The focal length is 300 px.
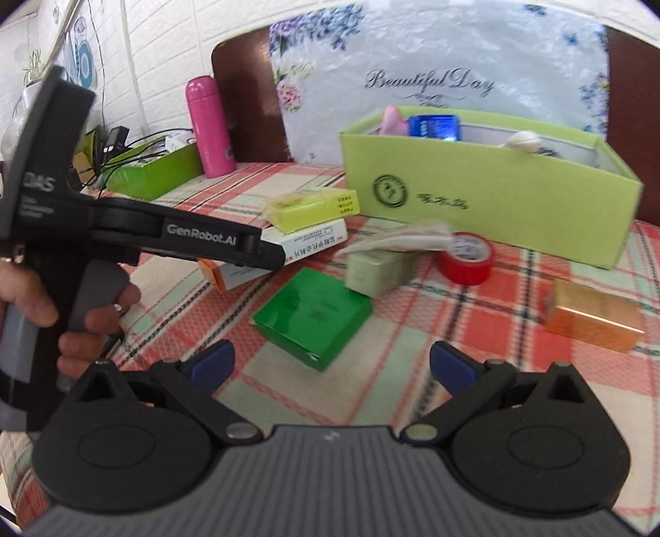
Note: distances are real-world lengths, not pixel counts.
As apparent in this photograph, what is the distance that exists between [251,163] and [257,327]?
0.452 metres

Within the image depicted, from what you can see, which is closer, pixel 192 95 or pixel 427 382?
pixel 427 382

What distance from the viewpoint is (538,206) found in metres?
0.207

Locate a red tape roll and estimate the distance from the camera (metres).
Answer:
(466, 258), 0.214 metres

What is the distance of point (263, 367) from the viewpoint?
18.9 centimetres

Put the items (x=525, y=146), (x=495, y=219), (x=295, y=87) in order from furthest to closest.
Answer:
(x=295, y=87) > (x=495, y=219) > (x=525, y=146)

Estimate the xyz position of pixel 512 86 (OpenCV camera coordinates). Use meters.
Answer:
(0.219, -0.217, 0.273)

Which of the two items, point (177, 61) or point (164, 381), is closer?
point (164, 381)

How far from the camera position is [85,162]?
76.4 cm

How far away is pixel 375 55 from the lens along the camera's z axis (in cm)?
33.6

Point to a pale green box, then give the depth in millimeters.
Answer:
(380, 269), 189 millimeters

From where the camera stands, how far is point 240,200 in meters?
0.400

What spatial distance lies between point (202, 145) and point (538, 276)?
0.555 m

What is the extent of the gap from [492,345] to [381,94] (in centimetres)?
34.9

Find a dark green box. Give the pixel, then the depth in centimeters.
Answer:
(314, 316), 19.3 centimeters

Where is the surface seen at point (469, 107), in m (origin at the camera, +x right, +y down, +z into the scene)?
(0.175, -0.201, 0.320)

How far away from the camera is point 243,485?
0.040m

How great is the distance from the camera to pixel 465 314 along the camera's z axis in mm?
196

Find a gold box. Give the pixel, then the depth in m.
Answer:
(592, 314), 0.145 m

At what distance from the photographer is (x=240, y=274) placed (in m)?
0.204

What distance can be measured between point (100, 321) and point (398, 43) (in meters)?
0.422

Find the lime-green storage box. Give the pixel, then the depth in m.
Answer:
(495, 198), 0.227 m
